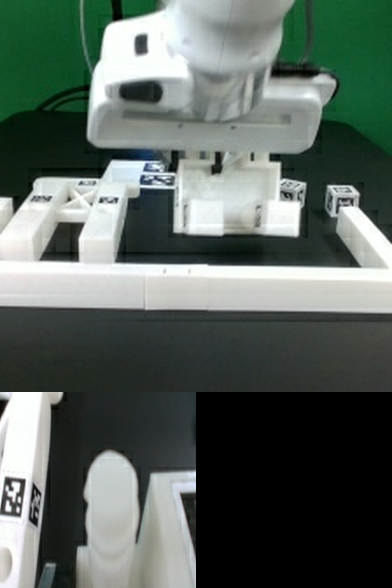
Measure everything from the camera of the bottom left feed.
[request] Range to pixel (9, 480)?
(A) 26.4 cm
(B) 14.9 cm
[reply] (B) 14.9 cm
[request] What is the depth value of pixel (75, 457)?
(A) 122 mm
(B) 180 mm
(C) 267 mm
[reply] (B) 180 mm
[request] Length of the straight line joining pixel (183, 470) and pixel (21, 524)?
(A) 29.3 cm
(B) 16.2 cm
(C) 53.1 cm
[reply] (B) 16.2 cm
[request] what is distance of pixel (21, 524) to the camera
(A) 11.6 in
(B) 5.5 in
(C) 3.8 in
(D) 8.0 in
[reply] (B) 5.5 in
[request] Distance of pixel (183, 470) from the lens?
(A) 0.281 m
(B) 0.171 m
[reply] (B) 0.171 m
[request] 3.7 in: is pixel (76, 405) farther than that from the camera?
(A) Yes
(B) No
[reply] (A) Yes
